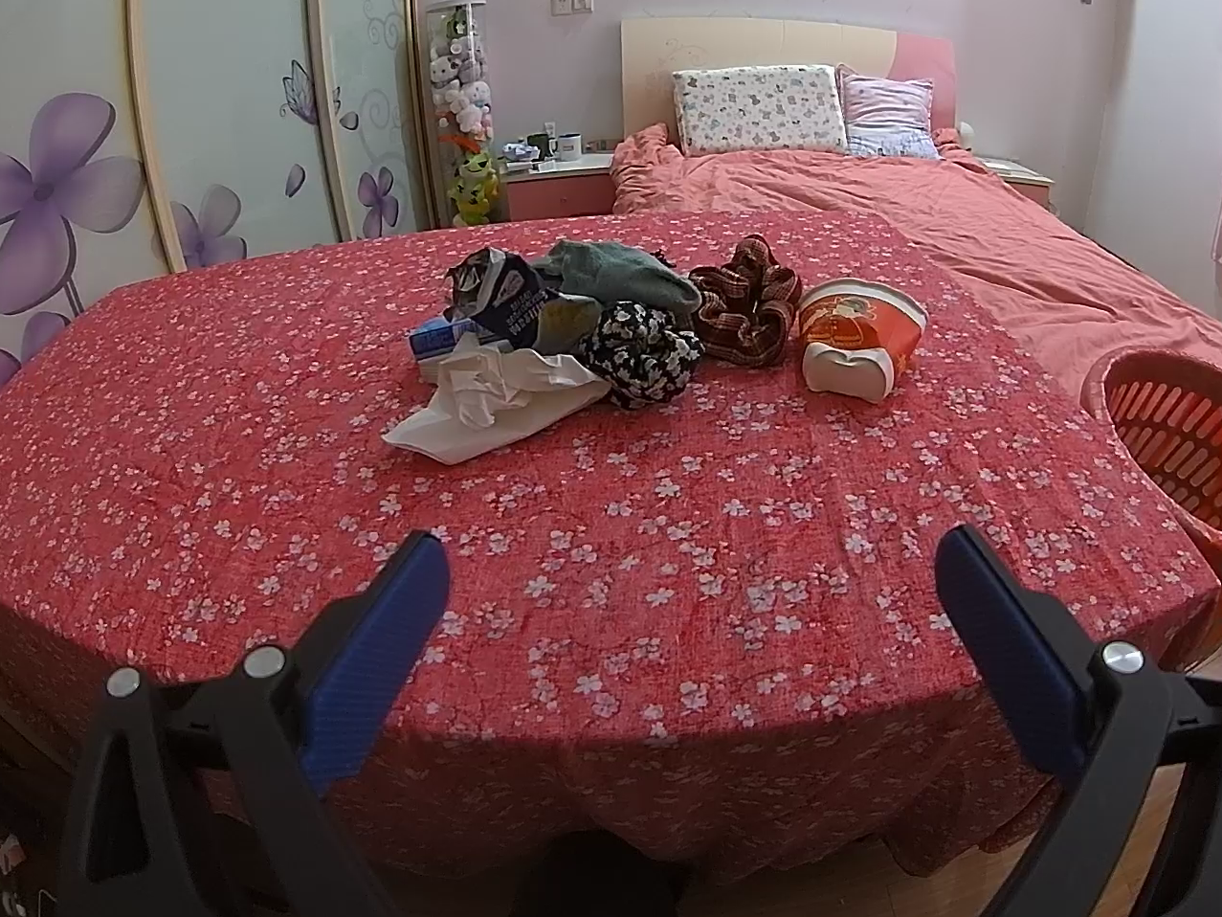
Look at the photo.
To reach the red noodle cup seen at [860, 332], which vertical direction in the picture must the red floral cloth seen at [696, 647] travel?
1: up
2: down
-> 1
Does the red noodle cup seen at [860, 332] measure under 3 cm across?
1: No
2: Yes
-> 1
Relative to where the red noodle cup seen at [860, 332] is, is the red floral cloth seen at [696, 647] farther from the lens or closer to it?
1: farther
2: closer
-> 2
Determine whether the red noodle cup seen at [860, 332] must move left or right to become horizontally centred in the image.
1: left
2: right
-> 1
